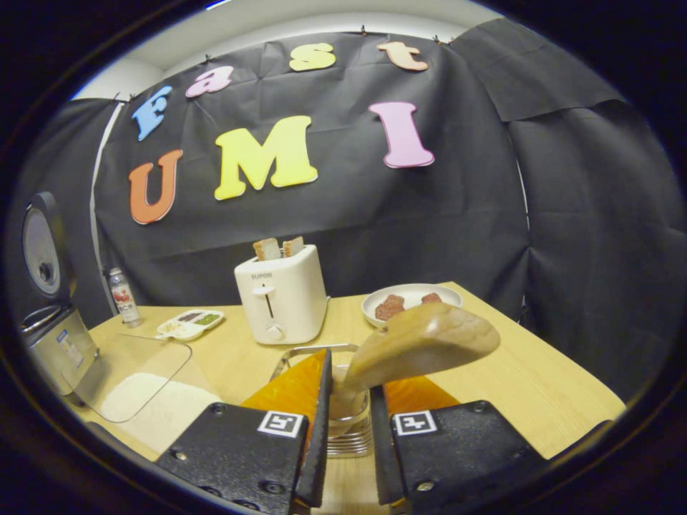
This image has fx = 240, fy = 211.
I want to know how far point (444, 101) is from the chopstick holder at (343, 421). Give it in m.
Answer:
1.004 metres
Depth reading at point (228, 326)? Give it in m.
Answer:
0.466 metres
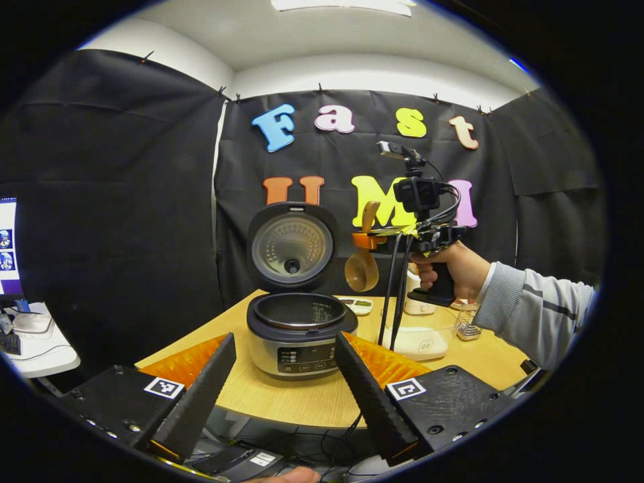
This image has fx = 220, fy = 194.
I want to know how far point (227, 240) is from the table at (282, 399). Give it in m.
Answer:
0.954 metres
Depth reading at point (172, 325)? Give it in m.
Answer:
0.782 metres
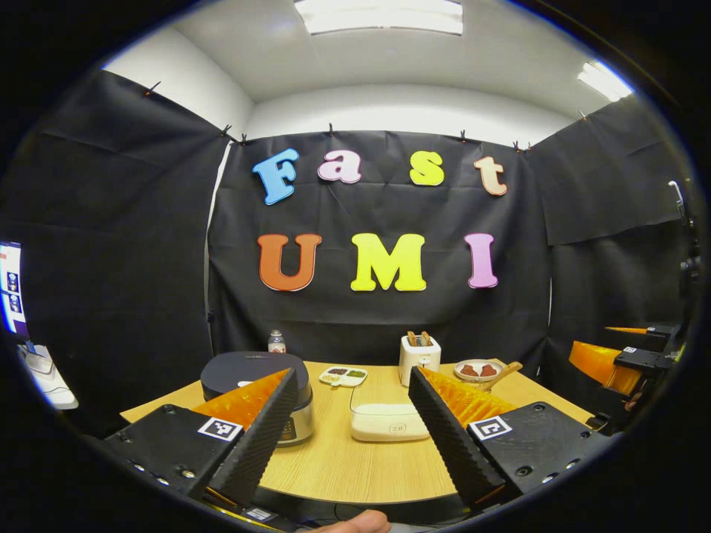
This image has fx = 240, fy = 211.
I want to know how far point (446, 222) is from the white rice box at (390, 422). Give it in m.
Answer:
0.940 metres
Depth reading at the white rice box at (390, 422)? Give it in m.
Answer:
0.357 metres
